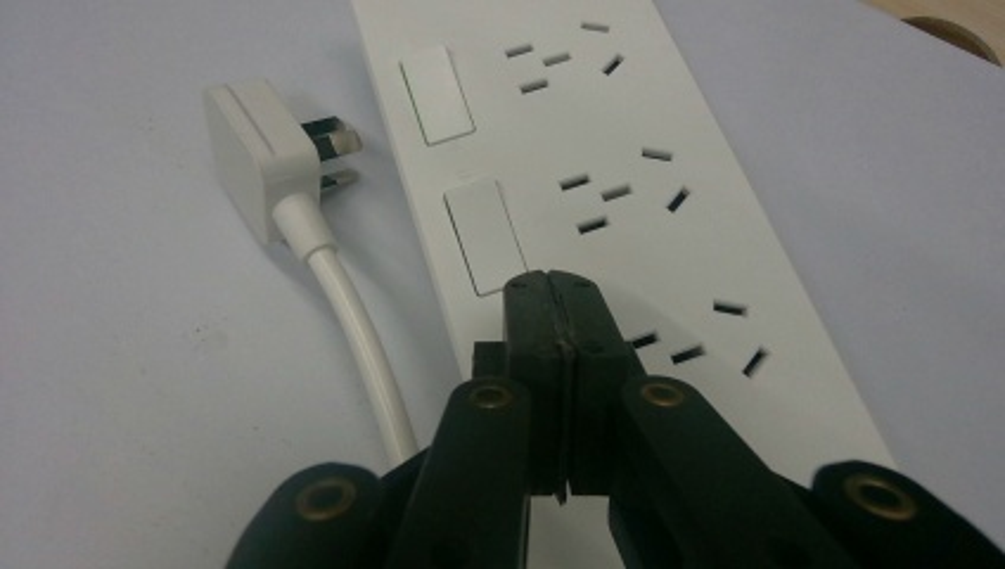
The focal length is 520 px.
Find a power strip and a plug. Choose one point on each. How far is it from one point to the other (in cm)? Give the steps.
Power strip: pixel (570, 169), depth ≈ 13.4 cm
Plug: pixel (271, 150), depth ≈ 12.9 cm
Difference across the image ≈ 7.6 cm
Depth difference = 13.4 - 12.9 = 0.5 cm
Distance = √(difference across the image² + depth difference²) = √(7.6² + 0.5²) = 7.6 cm
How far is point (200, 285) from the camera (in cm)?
15.7
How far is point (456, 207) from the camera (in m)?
0.133
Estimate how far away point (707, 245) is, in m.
0.126
